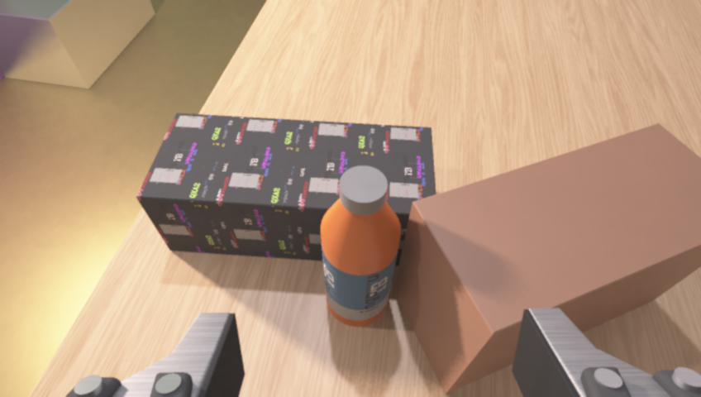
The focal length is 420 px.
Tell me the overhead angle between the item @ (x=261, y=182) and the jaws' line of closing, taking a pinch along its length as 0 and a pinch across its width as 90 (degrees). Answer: 4°
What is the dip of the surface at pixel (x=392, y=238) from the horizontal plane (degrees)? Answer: 64°
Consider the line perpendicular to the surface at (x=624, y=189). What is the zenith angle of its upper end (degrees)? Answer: 0°
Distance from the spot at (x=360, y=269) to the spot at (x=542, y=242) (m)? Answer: 0.12 metres
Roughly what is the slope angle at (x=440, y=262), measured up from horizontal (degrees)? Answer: 90°
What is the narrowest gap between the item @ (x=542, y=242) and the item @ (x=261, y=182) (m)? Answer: 0.01 metres
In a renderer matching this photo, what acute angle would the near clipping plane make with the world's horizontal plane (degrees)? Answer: 38°
